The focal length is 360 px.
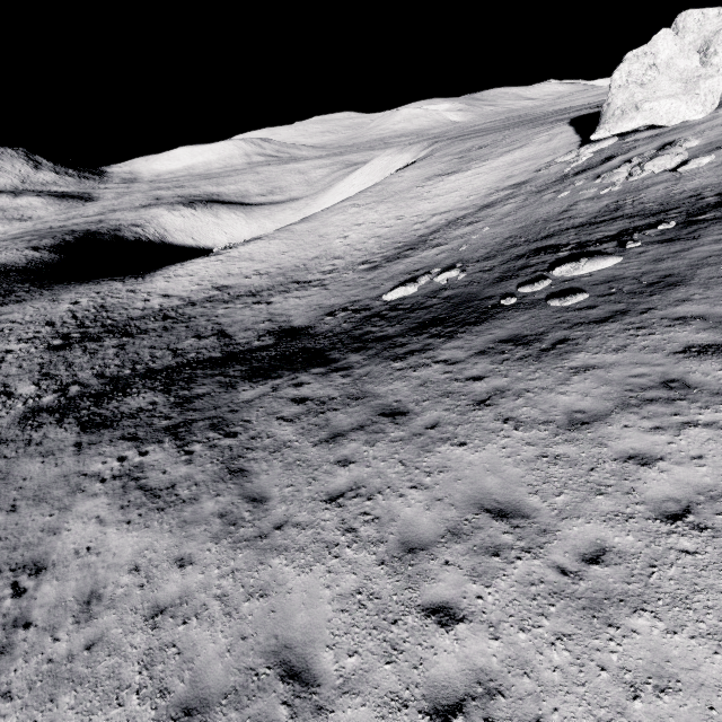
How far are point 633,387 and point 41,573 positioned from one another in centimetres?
1502

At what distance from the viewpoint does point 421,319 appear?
15.1 metres

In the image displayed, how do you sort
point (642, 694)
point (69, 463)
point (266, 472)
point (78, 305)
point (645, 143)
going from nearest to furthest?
point (642, 694) → point (266, 472) → point (69, 463) → point (645, 143) → point (78, 305)

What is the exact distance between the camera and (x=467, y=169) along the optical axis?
42125 millimetres

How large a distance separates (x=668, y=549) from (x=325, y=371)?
35.7 feet

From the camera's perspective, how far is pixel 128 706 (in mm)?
5973

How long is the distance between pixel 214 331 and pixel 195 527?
19479mm

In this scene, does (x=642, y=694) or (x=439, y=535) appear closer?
(x=642, y=694)

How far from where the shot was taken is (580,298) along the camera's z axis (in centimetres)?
1111

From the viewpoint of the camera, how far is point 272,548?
758 centimetres

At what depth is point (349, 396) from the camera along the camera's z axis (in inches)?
459

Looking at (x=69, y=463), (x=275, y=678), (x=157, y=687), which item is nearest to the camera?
(x=275, y=678)

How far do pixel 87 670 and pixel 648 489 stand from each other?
10425 mm

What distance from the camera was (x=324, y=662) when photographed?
18.0 feet

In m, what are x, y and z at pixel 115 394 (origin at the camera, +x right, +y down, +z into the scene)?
(-13.31, 1.80, 19.58)

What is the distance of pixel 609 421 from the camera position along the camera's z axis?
6969 mm

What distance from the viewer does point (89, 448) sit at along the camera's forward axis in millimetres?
14898

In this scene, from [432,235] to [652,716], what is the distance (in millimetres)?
29366

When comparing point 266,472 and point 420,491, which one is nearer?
point 420,491

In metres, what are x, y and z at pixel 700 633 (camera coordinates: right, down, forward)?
(3.99, 3.21, 4.25)

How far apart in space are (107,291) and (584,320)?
48.8 meters

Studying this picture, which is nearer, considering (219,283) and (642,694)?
(642,694)

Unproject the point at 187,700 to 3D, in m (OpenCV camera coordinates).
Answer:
(-2.75, 5.39, 5.74)
